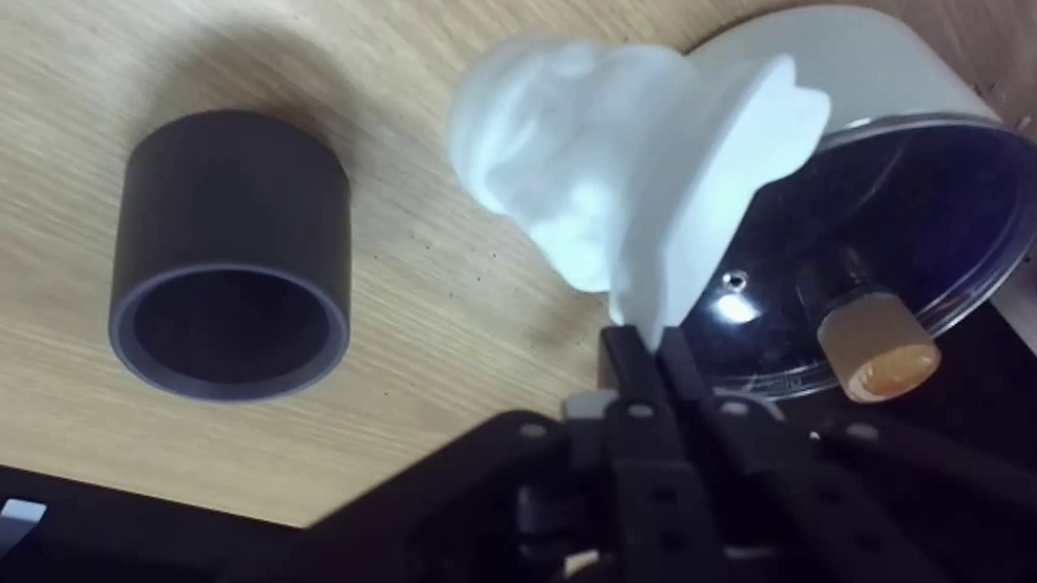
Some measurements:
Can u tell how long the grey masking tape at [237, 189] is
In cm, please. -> roughly 11.8 cm
